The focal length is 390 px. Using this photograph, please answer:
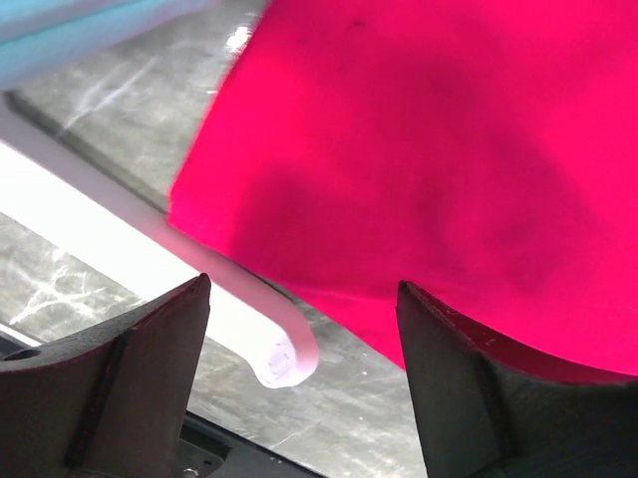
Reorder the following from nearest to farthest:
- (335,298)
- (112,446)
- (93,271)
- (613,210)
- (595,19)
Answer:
(112,446), (595,19), (613,210), (335,298), (93,271)

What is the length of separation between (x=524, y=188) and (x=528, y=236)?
0.070 feet

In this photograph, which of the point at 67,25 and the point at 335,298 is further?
the point at 335,298

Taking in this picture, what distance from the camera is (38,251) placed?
19.6 cm

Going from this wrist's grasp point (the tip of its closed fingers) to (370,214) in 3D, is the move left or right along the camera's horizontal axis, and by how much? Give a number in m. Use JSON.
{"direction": "right", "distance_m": 0.026}

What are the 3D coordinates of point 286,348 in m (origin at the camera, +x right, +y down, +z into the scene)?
(-0.014, 0.046, 0.170)

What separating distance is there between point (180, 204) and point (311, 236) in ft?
0.179

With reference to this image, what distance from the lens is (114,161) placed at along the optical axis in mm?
158

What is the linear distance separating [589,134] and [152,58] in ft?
0.482

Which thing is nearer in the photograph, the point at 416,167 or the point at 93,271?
the point at 416,167

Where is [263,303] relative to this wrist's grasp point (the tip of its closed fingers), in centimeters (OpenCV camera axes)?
(-1.8, 0.9, 2.2)

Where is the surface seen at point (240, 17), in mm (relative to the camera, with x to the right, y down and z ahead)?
(-24, -70, 121)

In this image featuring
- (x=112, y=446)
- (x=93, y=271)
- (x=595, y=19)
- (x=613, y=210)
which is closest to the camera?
(x=112, y=446)

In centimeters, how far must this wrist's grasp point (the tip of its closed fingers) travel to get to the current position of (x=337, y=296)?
3.3

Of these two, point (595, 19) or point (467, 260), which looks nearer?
point (595, 19)

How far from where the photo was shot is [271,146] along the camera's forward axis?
0.141 metres

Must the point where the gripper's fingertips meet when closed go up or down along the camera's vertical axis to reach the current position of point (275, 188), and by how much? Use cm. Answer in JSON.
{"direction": "up", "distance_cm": 3.8}

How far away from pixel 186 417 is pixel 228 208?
0.598ft

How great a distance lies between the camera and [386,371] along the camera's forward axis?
8.19 inches

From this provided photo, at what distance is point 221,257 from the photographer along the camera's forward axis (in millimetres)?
171

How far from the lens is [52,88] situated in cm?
14.4

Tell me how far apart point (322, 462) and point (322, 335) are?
13.4cm

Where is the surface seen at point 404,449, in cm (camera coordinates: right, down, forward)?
(5.6, 13.4, 24.9)

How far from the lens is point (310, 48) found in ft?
0.395

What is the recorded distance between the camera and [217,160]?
147 millimetres

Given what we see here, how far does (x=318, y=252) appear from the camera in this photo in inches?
6.52

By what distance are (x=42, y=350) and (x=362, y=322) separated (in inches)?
5.24
